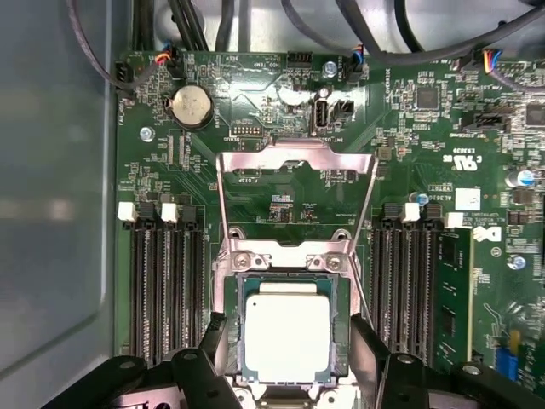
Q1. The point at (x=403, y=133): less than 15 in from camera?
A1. Yep.

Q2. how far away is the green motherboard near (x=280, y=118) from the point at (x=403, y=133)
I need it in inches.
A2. Around 2.6 in, point to point.

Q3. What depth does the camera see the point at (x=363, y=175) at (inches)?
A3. About 7.0 in from the camera.

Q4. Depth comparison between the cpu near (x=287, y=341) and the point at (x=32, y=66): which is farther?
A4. The cpu near (x=287, y=341) is further.

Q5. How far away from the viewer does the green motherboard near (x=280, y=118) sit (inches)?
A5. 7.0 in or so.

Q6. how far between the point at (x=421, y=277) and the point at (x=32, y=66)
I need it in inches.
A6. Roughly 7.6 in in a straight line.

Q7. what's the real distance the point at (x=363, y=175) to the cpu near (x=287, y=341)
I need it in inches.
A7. The distance is about 3.7 in.

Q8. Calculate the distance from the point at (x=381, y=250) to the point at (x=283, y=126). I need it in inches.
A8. Close to 3.3 in.

